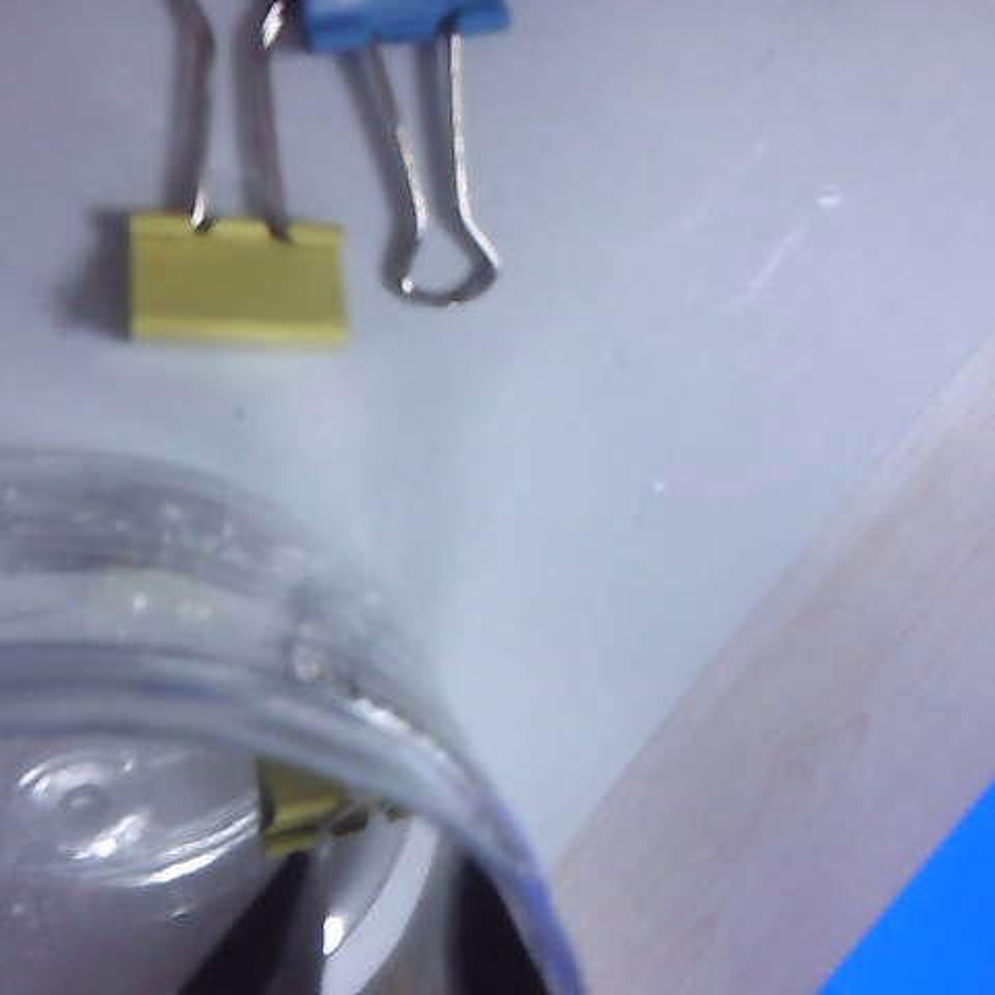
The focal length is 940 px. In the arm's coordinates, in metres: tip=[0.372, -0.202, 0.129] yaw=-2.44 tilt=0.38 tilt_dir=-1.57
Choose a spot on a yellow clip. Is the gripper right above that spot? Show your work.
Yellow clip: at (303, 801)
Going straight down, the gripper lands at: (341, 694)
Error right in the image ≈ -0.006 m
Error up in the image ≈ -0.015 m
Image right, in the arm's axes = (cos(yaw), sin(yaw)) = (cos(-2.44), sin(-2.44)) = (-0.764, -0.645)
Image up, in the arm's axes = (-sin(yaw), cos(yaw)) = (0.645, -0.764)
Move = error right * image right + error up * image up = -0.006 * (-0.764, -0.645) + (-0.015) * (0.645, -0.764) = (-0.005, 0.015) m
Goal = tip + move = (0.372, -0.202) + (-0.005, 0.015) = (0.367, -0.187) m
Distance to move = sqrt((-0.005)^2 + 0.015^2) = 0.016 m
Lined up (within 0.02 m)? 0.016 < 0.02, so yes
